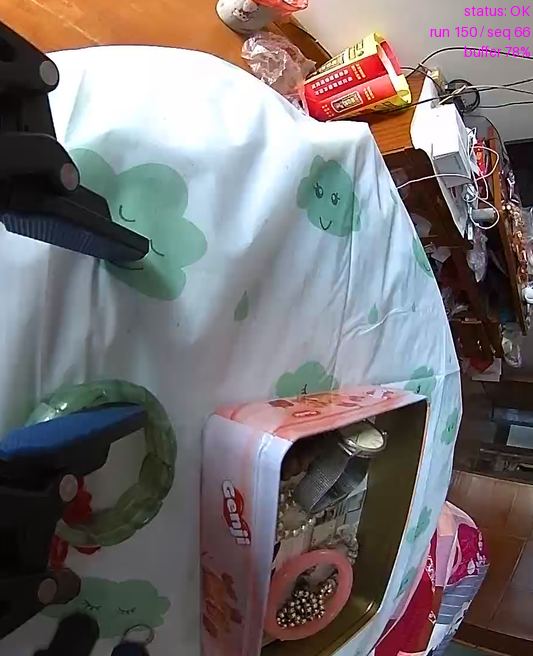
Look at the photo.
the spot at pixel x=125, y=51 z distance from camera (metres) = 0.13
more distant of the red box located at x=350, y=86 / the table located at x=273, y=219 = red box
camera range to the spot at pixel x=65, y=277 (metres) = 0.10
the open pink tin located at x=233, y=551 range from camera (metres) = 0.14
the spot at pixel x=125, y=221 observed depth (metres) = 0.12
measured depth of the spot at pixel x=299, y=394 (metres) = 0.20
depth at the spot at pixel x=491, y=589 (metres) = 1.84
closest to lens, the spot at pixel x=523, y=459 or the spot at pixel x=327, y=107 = spot at pixel x=327, y=107
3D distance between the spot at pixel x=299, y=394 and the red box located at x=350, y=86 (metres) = 1.13
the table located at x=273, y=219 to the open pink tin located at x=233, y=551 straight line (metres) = 0.15
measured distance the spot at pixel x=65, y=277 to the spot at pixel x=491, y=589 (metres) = 3.23
